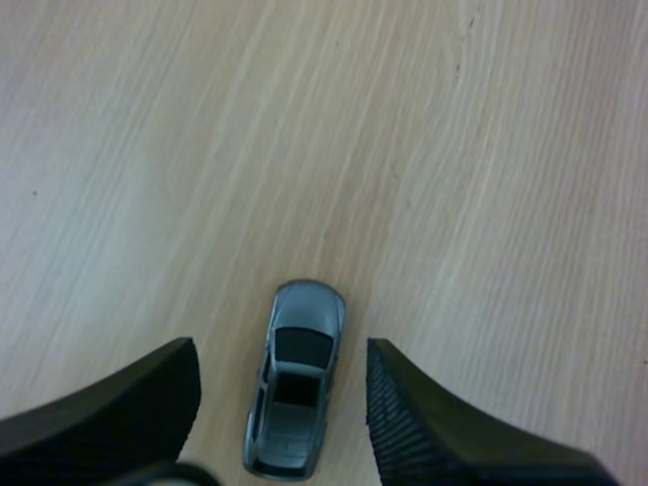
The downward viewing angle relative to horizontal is 81°.
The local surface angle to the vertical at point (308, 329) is 74°.
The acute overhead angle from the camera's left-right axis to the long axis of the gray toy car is 79°.
